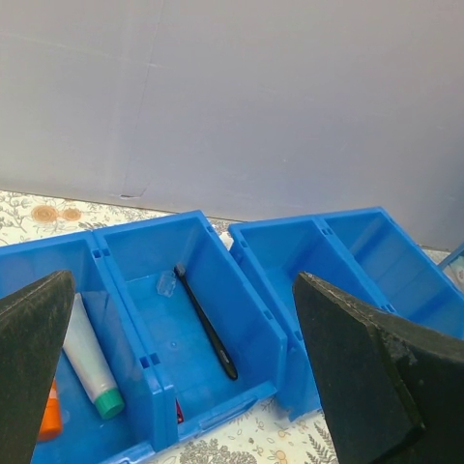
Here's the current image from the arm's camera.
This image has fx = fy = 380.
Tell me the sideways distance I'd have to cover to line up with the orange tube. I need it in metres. 0.132 metres to the left
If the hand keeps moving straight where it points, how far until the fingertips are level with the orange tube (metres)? 0.005 metres
